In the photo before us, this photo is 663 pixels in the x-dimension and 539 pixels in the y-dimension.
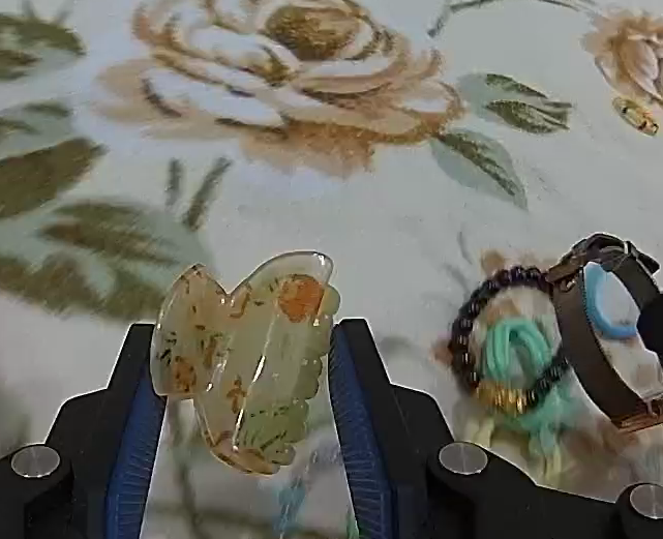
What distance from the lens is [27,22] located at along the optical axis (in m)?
0.234

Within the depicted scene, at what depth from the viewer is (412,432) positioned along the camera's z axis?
9.3 cm

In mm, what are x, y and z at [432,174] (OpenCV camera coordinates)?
(43, -39, 265)

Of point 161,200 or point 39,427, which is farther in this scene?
point 161,200

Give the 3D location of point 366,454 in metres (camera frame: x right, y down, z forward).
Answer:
(0.006, 0.028, 0.093)

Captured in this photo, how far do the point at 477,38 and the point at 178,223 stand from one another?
203mm

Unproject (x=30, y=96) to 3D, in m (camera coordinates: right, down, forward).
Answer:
(-0.117, -0.066, 0.222)

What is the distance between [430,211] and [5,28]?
7.67 inches

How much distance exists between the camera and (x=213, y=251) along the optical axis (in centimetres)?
22.0

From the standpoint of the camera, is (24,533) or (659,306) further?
(659,306)

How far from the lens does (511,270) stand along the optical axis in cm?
25.6

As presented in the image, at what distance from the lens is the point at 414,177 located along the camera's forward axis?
26.1 centimetres

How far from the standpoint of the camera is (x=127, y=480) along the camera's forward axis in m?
0.085

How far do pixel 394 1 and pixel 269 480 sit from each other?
0.814 ft

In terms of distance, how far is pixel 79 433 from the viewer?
0.289 ft

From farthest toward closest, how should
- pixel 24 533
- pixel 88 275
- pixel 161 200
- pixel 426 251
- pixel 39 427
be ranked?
pixel 426 251 > pixel 161 200 > pixel 88 275 > pixel 39 427 > pixel 24 533

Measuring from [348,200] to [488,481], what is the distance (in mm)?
174

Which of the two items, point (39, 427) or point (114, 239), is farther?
point (114, 239)

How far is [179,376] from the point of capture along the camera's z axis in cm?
10.9

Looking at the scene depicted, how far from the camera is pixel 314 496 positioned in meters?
0.191

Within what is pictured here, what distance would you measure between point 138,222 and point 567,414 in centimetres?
17.2

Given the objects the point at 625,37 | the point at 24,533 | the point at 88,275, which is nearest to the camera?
the point at 24,533

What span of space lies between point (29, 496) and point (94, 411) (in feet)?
0.073
